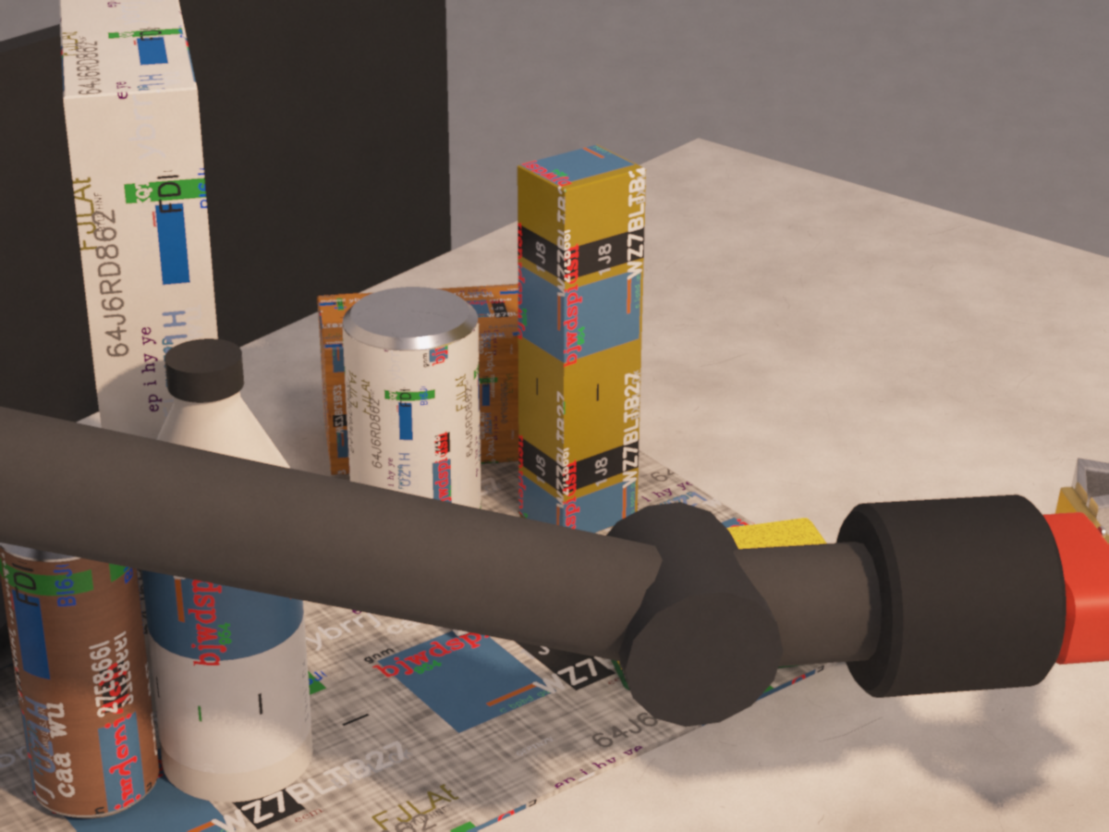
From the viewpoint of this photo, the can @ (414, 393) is 100 centimetres away.
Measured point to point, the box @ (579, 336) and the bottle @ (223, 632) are 26 centimetres apart.
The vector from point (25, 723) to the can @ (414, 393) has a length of 25 centimetres.
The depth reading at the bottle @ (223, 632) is 84 centimetres.
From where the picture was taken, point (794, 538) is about 100 centimetres away.
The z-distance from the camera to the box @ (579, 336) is 101 centimetres.
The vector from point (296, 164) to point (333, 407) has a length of 57 centimetres.
